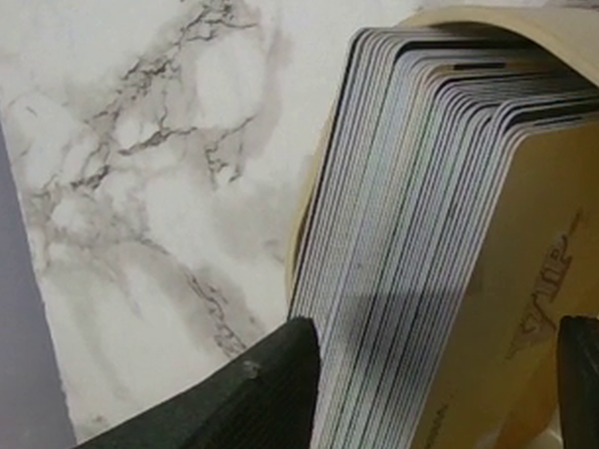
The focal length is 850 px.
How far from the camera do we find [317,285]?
0.162 m

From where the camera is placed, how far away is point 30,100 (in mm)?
361

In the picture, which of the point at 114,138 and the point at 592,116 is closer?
the point at 592,116

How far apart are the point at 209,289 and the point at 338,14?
0.113 metres

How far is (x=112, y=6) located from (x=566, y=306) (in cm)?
20.1

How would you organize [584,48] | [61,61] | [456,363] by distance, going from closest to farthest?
[584,48] → [456,363] → [61,61]

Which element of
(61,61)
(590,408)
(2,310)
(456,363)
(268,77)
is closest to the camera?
(590,408)

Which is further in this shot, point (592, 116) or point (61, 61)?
point (61, 61)

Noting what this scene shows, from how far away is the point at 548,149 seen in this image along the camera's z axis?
0.129m

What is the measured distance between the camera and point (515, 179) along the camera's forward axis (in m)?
0.128

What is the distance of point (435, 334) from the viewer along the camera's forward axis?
14.4 centimetres

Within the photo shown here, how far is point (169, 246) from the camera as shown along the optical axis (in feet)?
1.016

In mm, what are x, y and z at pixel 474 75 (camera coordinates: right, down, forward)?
(28, -24, 134)

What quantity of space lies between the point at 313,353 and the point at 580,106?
60mm

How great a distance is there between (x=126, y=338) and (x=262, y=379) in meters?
0.242

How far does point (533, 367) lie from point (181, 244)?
0.531 ft

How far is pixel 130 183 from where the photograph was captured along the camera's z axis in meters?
0.320

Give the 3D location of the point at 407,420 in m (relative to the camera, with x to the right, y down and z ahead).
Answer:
(0.020, 0.036, 0.154)

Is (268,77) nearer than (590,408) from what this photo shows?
No

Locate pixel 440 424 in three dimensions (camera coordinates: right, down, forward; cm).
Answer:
(2.7, 3.8, 15.8)

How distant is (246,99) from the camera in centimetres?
26.1

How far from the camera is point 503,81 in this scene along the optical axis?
0.439 ft

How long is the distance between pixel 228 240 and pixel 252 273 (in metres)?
0.014
